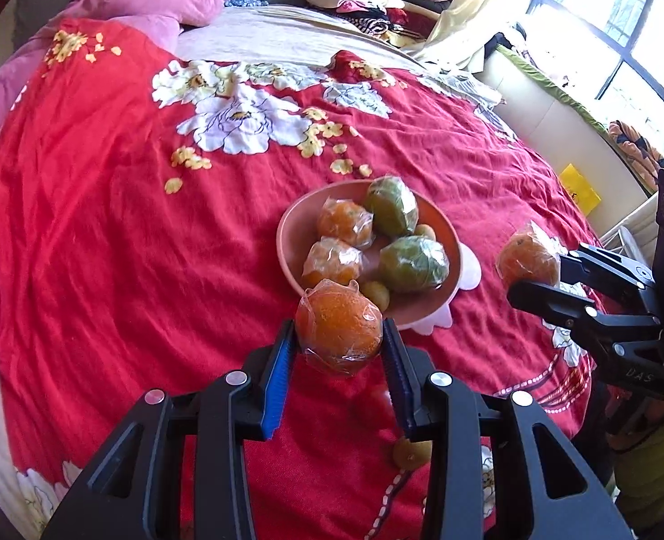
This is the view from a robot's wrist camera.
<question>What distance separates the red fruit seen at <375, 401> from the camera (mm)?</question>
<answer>151 mm</answer>
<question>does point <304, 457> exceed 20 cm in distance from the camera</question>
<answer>no</answer>
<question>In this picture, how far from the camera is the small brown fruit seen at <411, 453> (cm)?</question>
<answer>13.9 cm</answer>
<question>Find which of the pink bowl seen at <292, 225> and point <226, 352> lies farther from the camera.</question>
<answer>the pink bowl seen at <292, 225></answer>
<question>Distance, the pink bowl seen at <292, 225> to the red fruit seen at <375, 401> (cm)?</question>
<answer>13.4 cm</answer>
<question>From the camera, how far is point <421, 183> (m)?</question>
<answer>0.275 m</answer>
